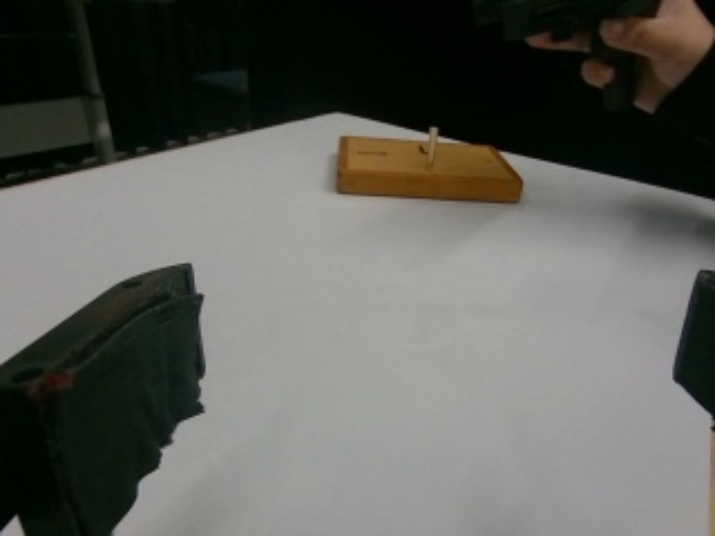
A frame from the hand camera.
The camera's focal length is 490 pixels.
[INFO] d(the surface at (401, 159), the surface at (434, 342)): 25.1 cm
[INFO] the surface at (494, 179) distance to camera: 43.2 cm
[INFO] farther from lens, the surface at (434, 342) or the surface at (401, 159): the surface at (401, 159)
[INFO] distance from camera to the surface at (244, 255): 33.5 cm
